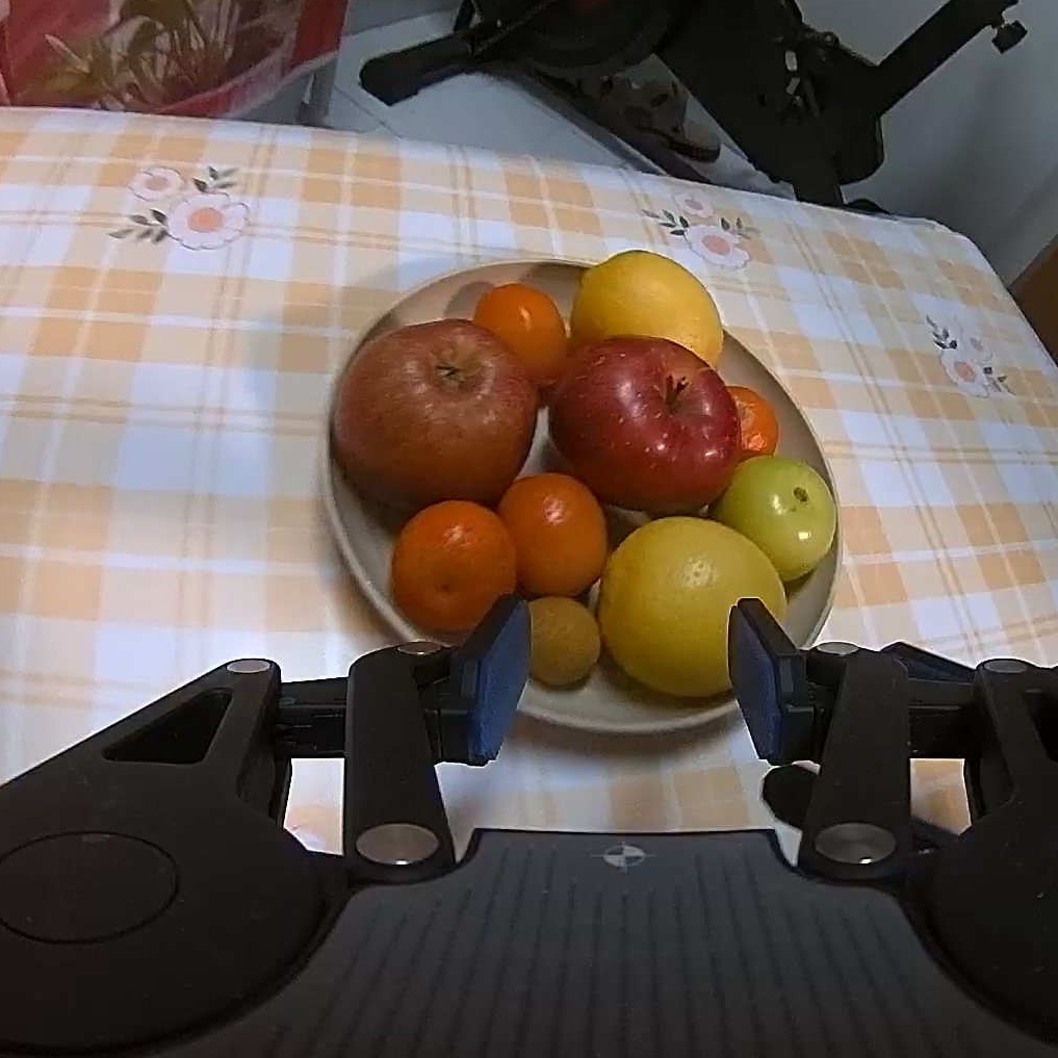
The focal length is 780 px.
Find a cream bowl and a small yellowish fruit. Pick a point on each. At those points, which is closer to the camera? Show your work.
Cream bowl: at (816, 594), depth ≈ 27.8 cm
Small yellowish fruit: at (564, 638), depth ≈ 23.1 cm
Comparison: 23.1 < 27.8
Closer: small yellowish fruit
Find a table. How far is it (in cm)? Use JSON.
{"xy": [68, 371], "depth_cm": 23.8}
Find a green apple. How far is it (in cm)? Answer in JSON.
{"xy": [777, 499], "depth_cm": 27.0}
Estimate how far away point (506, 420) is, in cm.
23.7
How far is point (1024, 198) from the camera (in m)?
1.227
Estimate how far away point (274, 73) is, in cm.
80.1
